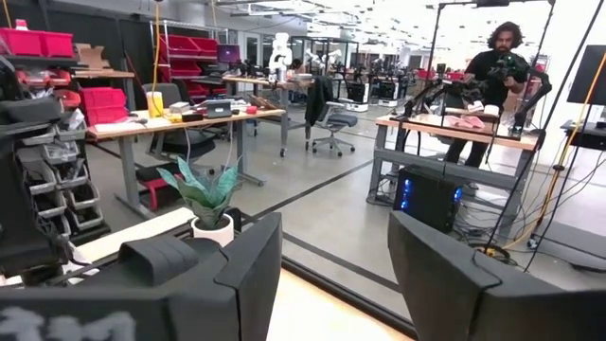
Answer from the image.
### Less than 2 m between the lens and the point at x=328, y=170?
no

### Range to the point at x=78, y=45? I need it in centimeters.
387.4 cm

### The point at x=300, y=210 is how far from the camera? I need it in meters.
2.769 m

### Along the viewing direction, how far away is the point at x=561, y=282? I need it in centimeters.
206.7 cm

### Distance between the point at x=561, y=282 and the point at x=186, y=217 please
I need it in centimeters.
250.8 cm

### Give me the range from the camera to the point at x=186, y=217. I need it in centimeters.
84.5 cm

